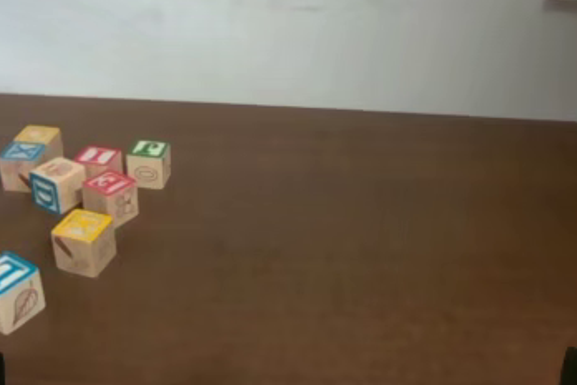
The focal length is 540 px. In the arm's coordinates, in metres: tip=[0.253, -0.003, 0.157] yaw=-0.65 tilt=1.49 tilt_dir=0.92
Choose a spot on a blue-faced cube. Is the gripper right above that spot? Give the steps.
Blue-faced cube: at (4, 284)
Spot straight below the gripper: below the picture
Error right in the picture ≈ -0.137 m
Error up in the picture ≈ 0.167 m
Picture right, in the arm's axes = (cos(yaw), sin(yaw)) = (cos(-0.65), sin(-0.65)) = (0.796, -0.605)
Picture up, in the arm's axes = (-sin(yaw), cos(yaw)) = (0.605, 0.796)
Move = error right * picture right + error up * picture up = -0.137 * (0.796, -0.605) + 0.167 * (0.605, 0.796) = (-0.008, 0.216) m
Target = tip + move = (0.253, -0.003) + (-0.008, 0.216) = (0.245, 0.213) m
Distance to move = sqrt((-0.008)^2 + 0.216^2) = 0.216 m
Lined up (within 0.02 m)? 0.216 >= 0.02, so no
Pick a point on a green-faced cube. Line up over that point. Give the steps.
Green-faced cube: at (151, 151)
Spot straight below the gripper: below the picture
Error right in the picture ≈ -0.082 m
Error up in the picture ≈ 0.334 m
Picture right, in the arm's axes = (cos(yaw), sin(yaw)) = (cos(-0.65), sin(-0.65)) = (0.796, -0.605)
Picture up, in the arm's axes = (-sin(yaw), cos(yaw)) = (0.605, 0.796)
Move = error right * picture right + error up * picture up = -0.082 * (0.796, -0.605) + 0.334 * (0.605, 0.796) = (0.137, 0.315) m
Target = tip + move = (0.253, -0.003) + (0.137, 0.315) = (0.390, 0.312) m
Distance to move = sqrt(0.137^2 + 0.315^2) = 0.344 m
Lined up before the move (within 0.02 m)? 0.344 >= 0.02, so no
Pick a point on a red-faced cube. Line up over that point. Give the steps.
Red-faced cube: at (111, 191)
Spot straight below the gripper: below the picture
Error right in the picture ≈ -0.100 m
Error up in the picture ≈ 0.268 m
Picture right, in the arm's axes = (cos(yaw), sin(yaw)) = (cos(-0.65), sin(-0.65)) = (0.796, -0.605)
Picture up, in the arm's axes = (-sin(yaw), cos(yaw)) = (0.605, 0.796)
Move = error right * picture right + error up * picture up = -0.100 * (0.796, -0.605) + 0.268 * (0.605, 0.796) = (0.083, 0.274) m
Target = tip + move = (0.253, -0.003) + (0.083, 0.274) = (0.336, 0.271) m
Distance to move = sqrt(0.083^2 + 0.274^2) = 0.286 m
Lined up before the move (within 0.02 m)? 0.286 >= 0.02, so no
